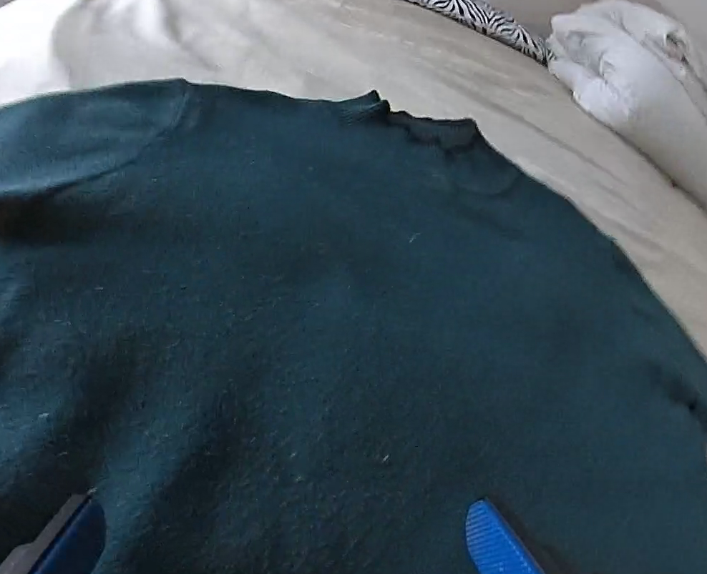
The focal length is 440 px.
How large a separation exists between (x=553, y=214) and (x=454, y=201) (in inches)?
4.84

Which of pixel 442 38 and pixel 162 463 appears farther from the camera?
pixel 442 38

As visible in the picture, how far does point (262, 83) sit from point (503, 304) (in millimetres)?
262

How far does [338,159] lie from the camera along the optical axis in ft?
0.94

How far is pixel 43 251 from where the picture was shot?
154mm

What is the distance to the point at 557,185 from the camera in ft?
1.54

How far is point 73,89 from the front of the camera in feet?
0.85

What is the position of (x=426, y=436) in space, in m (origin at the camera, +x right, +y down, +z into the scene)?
(0.032, 0.061, 0.177)

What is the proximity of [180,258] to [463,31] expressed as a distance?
1.24 metres

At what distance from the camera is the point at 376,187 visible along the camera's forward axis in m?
0.28

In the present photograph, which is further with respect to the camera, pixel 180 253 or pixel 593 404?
pixel 593 404

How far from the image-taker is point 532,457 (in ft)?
0.64

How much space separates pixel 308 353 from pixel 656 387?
0.978ft

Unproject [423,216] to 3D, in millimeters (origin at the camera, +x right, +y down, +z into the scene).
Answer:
(45, -46, 280)

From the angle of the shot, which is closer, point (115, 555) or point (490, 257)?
point (115, 555)

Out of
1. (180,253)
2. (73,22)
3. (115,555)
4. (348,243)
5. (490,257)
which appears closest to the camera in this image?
(115,555)

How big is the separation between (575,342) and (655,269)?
34.2cm

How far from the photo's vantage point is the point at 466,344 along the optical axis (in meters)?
0.22

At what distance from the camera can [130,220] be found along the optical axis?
18.4 centimetres

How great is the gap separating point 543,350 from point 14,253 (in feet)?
0.92

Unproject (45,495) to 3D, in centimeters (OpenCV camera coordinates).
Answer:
(-9.4, 6.1, 10.1)

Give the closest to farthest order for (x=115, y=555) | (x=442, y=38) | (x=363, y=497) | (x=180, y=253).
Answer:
(x=115, y=555), (x=363, y=497), (x=180, y=253), (x=442, y=38)

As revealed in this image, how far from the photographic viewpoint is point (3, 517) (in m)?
0.09
